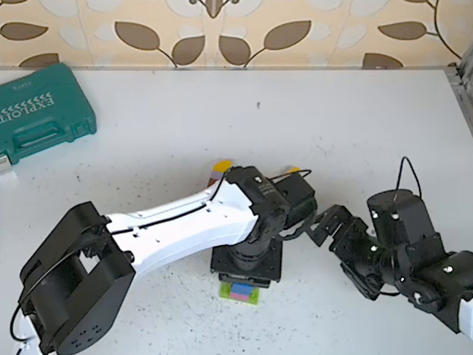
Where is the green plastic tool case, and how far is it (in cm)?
(12, 123), 107.3 cm
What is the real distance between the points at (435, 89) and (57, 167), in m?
0.845
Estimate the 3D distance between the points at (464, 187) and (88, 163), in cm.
73.4
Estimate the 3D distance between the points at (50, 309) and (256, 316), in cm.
46.5
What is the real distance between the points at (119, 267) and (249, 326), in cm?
45.9
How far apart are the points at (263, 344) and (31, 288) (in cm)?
46.2
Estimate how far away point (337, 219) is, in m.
0.772
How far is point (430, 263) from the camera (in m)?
0.643
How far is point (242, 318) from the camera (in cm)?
87.9
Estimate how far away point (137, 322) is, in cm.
87.4
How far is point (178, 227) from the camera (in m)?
0.552
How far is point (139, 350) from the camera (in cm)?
84.5
